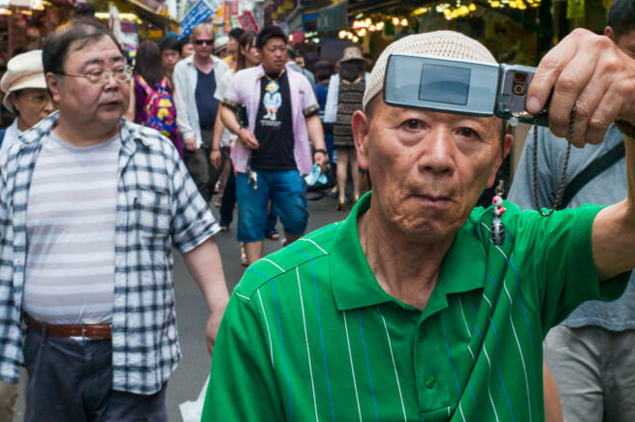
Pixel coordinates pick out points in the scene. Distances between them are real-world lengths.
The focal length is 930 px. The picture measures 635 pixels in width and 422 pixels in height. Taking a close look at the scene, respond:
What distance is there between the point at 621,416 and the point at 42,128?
220cm

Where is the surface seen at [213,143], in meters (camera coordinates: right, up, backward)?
(-0.96, 0.63, -8.64)

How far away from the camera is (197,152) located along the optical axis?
916 centimetres

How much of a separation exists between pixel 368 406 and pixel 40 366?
183 centimetres

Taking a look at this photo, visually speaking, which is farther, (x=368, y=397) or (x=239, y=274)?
(x=239, y=274)

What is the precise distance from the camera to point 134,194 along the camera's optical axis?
10.1 ft

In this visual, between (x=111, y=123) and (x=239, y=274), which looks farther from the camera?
(x=239, y=274)

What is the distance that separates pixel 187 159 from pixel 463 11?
6.69m

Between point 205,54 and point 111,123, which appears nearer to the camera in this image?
point 111,123

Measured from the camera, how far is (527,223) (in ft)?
5.49

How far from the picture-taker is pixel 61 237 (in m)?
3.04

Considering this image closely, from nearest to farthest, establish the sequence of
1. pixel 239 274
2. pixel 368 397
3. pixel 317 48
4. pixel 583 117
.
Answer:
1. pixel 583 117
2. pixel 368 397
3. pixel 239 274
4. pixel 317 48

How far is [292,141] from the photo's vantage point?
7.31 meters

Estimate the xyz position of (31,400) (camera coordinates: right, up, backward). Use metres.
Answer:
(-0.95, -0.63, -3.09)

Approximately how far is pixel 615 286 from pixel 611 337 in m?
1.51

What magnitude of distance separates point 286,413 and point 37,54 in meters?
3.08

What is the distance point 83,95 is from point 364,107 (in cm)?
162

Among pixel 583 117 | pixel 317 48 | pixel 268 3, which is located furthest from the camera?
pixel 268 3

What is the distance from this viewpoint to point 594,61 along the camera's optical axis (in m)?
1.27

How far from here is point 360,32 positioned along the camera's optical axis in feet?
76.8

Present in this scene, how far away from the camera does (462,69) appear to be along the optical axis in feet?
4.53

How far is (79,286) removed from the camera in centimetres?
301

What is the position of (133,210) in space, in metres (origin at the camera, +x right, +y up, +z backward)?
(-0.61, 0.00, -3.06)
